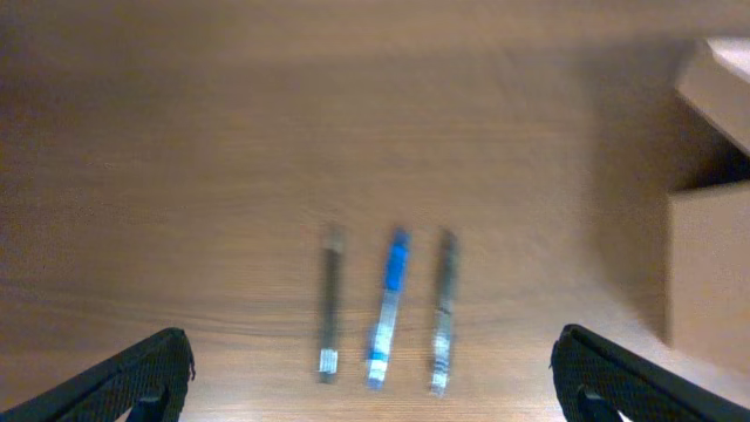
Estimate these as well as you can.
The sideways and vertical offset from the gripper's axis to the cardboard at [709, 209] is 10 inches to the right and 2 inches down.
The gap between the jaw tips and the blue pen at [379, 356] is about 10 inches.
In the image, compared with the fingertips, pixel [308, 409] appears lower.
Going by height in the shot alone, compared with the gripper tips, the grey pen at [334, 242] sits higher.
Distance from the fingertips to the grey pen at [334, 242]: 10 inches.
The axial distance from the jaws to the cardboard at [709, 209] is 8 inches.
